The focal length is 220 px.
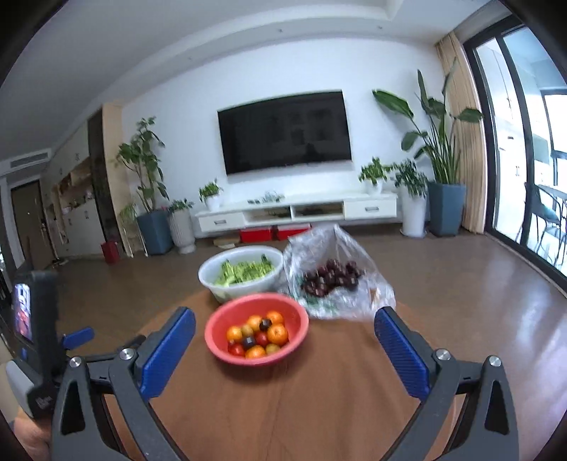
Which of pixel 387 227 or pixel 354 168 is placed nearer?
pixel 354 168

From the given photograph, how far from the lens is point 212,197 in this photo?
2.155 meters

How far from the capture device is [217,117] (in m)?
2.051

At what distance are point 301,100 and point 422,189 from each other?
1.480 m

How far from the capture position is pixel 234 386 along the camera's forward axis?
303 mm

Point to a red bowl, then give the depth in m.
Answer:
(217, 321), 0.401 m

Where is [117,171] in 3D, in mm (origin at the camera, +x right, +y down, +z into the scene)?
(-2357, -1059, 2258)

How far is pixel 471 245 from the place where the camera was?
1.541 metres

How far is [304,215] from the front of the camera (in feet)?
7.109

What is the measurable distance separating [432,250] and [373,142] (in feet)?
4.052

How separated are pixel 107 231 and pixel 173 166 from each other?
156.3 centimetres

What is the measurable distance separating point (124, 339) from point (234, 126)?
219.7 centimetres

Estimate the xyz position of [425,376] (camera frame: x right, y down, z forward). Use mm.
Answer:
(53, 49, 58)

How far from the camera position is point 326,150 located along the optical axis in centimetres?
202.6

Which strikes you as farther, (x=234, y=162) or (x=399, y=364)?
(x=234, y=162)

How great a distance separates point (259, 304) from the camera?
18.01 inches

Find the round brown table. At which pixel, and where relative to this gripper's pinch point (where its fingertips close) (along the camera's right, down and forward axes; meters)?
(301, 397), offset (0.025, 0.195, 0.145)

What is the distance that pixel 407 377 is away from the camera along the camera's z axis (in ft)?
0.229

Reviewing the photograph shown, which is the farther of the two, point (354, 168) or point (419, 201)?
point (354, 168)
